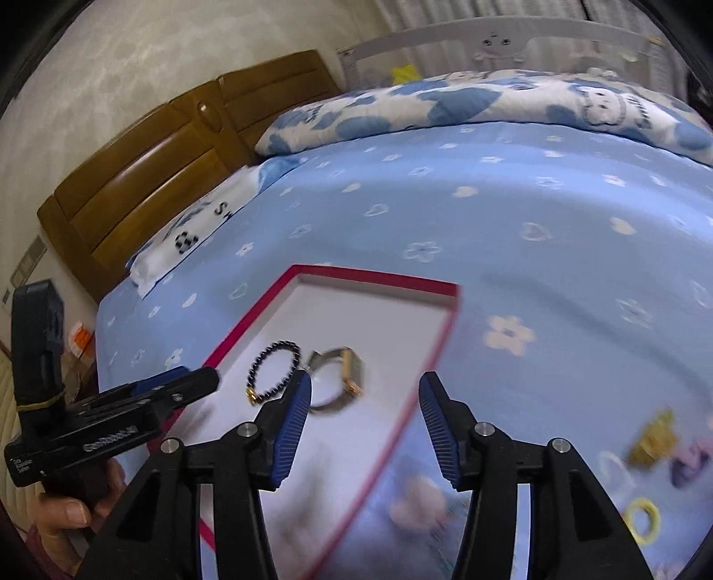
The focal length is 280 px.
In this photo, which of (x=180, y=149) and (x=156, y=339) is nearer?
(x=156, y=339)

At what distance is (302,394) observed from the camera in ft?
0.35

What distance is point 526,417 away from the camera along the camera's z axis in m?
0.16

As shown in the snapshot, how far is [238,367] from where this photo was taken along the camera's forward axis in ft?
0.91

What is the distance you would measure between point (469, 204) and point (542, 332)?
23.0cm

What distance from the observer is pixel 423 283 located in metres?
0.25

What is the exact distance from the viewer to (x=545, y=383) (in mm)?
167

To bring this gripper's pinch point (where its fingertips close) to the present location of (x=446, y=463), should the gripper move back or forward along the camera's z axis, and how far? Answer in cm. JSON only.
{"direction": "back", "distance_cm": 5.4}

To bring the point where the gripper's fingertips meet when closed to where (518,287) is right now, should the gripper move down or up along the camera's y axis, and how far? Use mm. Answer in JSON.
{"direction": "up", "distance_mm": 54}

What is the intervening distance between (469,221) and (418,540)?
34.4 centimetres

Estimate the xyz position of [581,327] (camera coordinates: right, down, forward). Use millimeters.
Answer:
(188, 18, 179)

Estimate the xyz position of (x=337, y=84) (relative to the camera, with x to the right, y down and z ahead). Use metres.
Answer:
(-0.158, -1.412, 1.329)

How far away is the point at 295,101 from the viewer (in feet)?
3.83

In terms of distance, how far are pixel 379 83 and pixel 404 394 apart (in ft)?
5.92

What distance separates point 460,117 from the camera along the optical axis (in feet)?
2.12

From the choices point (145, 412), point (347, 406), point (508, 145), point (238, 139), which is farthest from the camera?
point (238, 139)

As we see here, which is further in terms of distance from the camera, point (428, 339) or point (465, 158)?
point (465, 158)

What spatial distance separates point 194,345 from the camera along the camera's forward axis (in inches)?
13.52

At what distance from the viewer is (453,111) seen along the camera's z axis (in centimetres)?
64.7

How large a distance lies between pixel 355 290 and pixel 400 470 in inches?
7.70

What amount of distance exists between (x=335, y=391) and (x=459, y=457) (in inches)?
6.57

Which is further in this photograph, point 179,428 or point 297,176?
point 297,176

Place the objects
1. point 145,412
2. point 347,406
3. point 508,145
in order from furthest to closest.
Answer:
point 508,145, point 347,406, point 145,412

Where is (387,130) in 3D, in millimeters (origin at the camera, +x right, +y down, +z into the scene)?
(84, -592, 785)

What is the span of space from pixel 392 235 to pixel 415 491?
0.997 feet

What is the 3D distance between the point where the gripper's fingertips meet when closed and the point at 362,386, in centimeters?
9.5

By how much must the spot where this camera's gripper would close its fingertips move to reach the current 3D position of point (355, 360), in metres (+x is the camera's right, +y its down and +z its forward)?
(-0.006, 0.008, 0.094)
